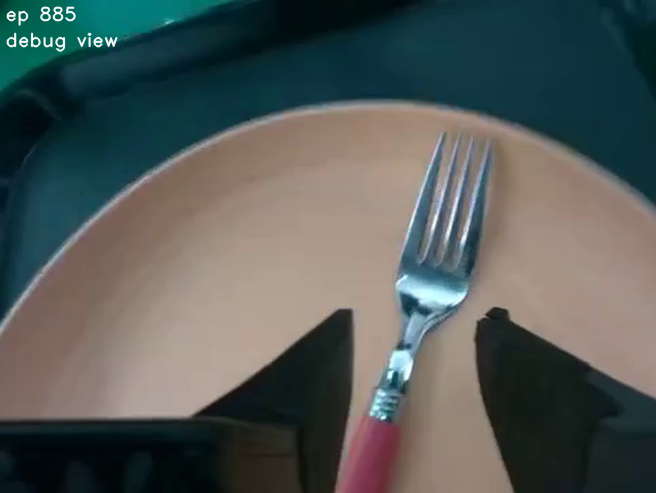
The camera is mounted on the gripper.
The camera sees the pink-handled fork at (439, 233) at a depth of 17.0 centimeters.
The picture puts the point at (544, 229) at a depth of 15.5 centimeters.
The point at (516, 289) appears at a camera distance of 16.4 centimeters.
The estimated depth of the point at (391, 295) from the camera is 17.8 centimeters.
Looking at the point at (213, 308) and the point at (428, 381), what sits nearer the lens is the point at (428, 381).
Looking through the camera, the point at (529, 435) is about 7.2 centimeters away.
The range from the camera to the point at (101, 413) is 18.0 centimeters.
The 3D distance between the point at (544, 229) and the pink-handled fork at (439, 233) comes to 3.9 centimeters.
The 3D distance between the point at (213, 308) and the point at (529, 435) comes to 14.8 centimeters.
